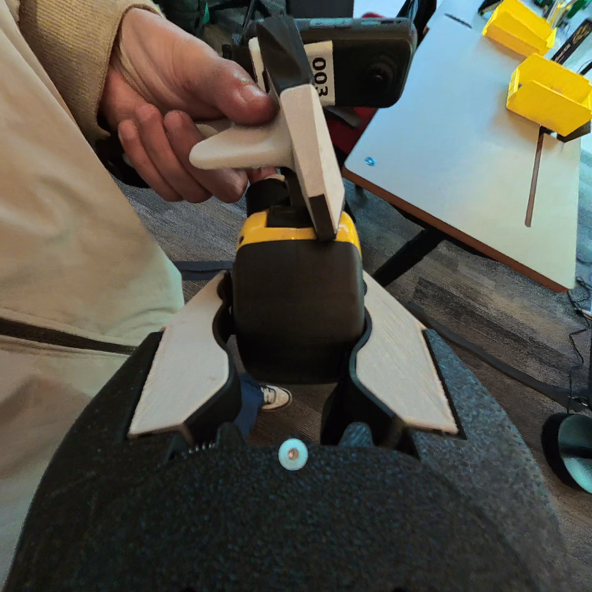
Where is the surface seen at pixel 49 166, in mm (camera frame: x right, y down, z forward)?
(-137, -72, 138)

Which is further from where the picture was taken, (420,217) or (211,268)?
(211,268)

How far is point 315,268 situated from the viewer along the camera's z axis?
90mm

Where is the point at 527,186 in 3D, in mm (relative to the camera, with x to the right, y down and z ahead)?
(786, -372, 845)

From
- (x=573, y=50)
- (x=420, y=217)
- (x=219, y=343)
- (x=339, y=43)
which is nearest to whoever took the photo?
(x=219, y=343)

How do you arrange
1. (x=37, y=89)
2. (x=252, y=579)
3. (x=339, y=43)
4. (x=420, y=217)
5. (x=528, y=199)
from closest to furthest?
(x=252, y=579) → (x=37, y=89) → (x=339, y=43) → (x=420, y=217) → (x=528, y=199)

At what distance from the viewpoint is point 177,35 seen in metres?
0.136

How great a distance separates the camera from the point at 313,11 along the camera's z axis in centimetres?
89.5

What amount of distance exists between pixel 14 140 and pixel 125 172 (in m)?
0.056

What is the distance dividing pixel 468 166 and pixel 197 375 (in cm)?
106.3

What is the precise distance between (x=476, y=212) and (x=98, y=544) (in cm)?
96.5

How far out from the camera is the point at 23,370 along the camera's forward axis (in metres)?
0.132

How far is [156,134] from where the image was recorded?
14.5 centimetres

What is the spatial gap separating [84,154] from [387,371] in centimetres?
21.5

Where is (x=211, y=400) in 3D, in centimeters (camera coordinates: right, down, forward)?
(-2.3, 2.8, 6.6)

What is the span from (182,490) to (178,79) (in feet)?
0.632

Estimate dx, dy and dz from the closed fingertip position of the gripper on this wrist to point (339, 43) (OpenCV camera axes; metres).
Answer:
(0.028, -0.145, 0.006)

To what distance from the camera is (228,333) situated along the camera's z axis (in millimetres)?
107

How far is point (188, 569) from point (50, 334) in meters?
0.169

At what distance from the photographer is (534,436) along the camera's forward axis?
4.398 ft

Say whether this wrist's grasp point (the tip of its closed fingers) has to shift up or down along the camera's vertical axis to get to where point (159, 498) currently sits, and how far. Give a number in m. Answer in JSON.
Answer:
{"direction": "down", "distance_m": 0.052}

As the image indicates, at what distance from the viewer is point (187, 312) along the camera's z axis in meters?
0.098

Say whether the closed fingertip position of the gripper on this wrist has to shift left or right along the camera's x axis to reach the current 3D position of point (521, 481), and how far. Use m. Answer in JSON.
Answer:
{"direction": "right", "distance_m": 0.047}

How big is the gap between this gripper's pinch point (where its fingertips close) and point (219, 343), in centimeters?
7.9

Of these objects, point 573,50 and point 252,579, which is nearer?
point 252,579

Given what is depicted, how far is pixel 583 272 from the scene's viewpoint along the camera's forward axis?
6.045 feet

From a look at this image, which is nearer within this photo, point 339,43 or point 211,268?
point 339,43
